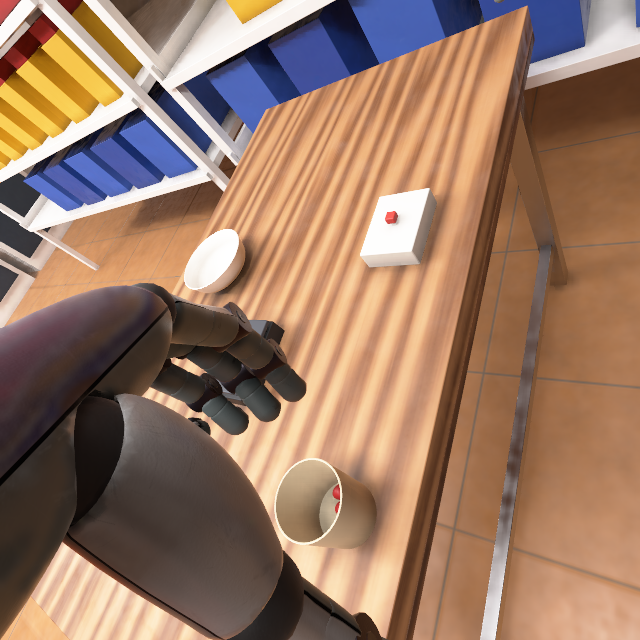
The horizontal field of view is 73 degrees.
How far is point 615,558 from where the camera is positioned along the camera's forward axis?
3.326ft

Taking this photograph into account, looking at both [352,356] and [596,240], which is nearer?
[352,356]

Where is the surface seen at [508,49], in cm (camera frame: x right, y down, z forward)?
(34.1, -48.9, 78.5)

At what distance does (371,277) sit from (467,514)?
88.5cm

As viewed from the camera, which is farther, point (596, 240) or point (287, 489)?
point (596, 240)

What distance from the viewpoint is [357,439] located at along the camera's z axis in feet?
1.85

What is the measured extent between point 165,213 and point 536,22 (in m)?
3.03

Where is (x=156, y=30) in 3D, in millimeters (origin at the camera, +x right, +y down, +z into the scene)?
(-792, -1402, 2102)

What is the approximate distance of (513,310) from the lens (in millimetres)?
1455

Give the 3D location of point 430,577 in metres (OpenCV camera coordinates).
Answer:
(0.306, 0.714, 1.203)

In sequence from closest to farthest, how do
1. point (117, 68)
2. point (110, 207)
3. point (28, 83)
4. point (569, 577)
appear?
point (569, 577)
point (117, 68)
point (28, 83)
point (110, 207)

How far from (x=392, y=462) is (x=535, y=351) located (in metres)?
0.77

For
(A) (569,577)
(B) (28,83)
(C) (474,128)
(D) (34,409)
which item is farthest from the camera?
(B) (28,83)

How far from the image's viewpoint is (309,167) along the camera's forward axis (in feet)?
3.16

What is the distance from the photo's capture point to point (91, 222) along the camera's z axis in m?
4.44

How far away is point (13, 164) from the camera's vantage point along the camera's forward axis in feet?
8.29

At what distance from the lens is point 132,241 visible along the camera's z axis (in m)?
3.59

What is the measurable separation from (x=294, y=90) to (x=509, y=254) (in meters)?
0.98

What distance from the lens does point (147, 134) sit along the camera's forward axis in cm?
189.2

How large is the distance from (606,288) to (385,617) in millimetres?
1260

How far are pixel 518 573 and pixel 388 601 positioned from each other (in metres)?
0.85

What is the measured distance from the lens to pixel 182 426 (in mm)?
85

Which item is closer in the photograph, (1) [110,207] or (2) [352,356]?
(2) [352,356]
